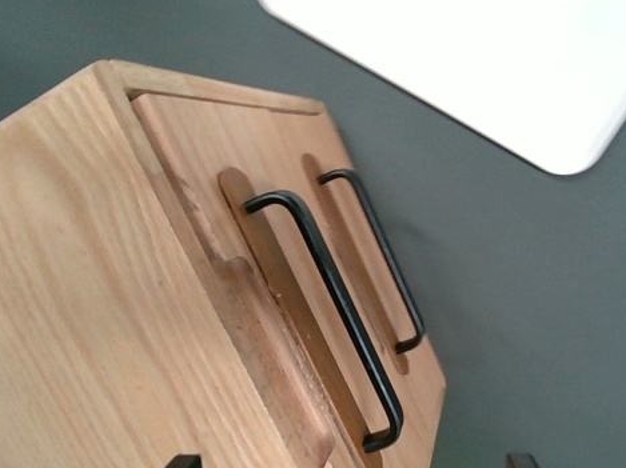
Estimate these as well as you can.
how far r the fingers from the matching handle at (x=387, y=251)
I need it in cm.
Around 30.8 cm
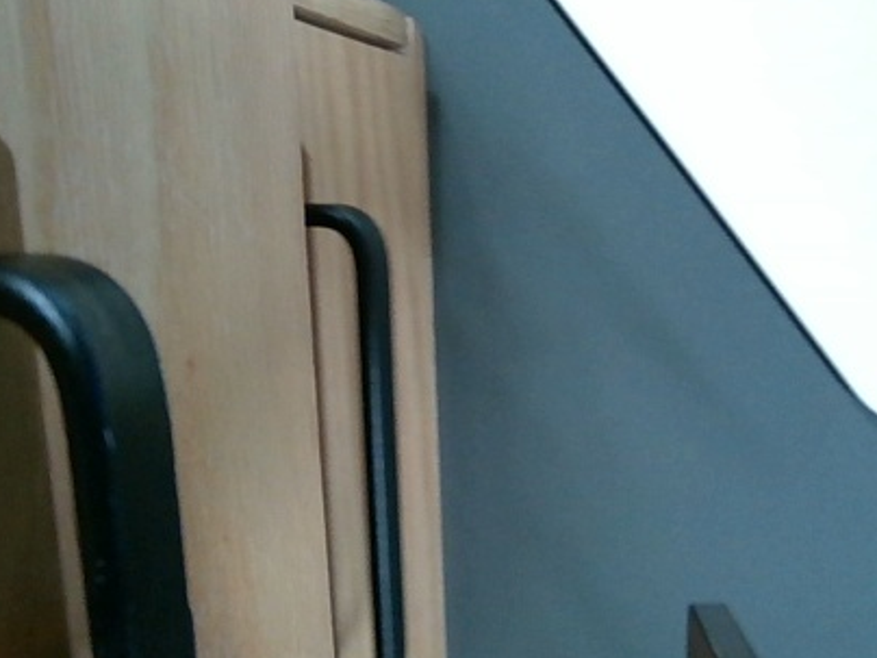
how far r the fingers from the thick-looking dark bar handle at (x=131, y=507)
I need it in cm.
Around 6.1 cm
